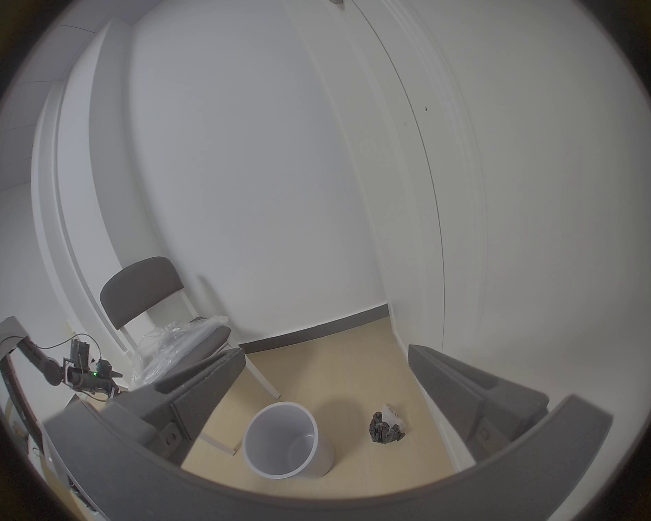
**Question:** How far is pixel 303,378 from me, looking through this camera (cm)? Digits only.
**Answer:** 76.5

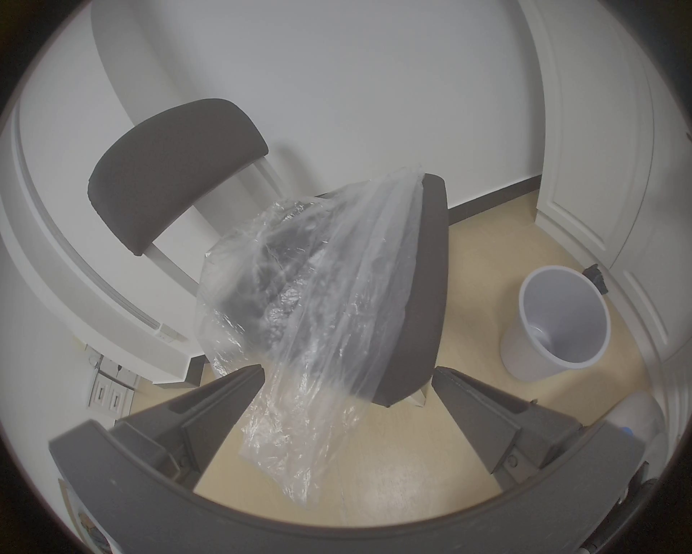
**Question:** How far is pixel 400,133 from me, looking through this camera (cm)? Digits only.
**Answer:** 51.6

